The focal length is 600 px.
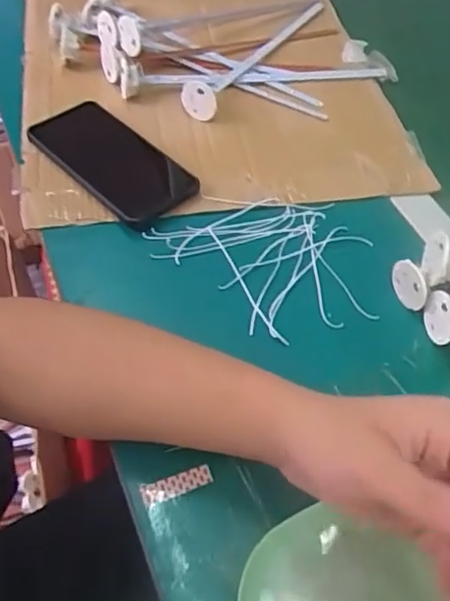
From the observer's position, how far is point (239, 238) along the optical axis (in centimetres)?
51.1

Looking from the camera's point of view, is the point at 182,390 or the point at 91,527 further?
the point at 91,527

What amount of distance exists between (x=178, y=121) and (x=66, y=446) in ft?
1.52

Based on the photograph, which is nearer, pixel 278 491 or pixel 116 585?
pixel 278 491

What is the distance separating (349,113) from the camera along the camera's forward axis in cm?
61.5

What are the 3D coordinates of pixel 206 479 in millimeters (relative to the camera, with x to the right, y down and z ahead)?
(-12, 113, 381)

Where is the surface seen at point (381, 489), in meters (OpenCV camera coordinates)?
(0.067, 0.081, 0.256)

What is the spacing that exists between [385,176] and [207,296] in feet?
0.72

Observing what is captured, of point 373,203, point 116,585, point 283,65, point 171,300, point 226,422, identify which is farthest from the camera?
point 283,65

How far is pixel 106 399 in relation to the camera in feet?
1.16

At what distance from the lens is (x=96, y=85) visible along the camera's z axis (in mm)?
644

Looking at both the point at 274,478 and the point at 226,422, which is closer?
the point at 226,422

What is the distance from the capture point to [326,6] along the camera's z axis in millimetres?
778

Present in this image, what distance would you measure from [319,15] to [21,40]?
0.37m

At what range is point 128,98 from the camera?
25.15 inches

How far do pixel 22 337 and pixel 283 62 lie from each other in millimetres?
468

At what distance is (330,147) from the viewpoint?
22.81 inches

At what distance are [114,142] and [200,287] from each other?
19.0 centimetres

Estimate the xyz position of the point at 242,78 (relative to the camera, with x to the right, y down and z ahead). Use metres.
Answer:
(0.020, -0.244, 0.653)

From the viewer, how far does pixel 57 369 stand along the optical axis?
36.4 centimetres

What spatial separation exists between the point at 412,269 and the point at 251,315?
5.06 inches

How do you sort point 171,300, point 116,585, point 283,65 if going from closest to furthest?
1. point 171,300
2. point 116,585
3. point 283,65

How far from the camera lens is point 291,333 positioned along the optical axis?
0.45 metres
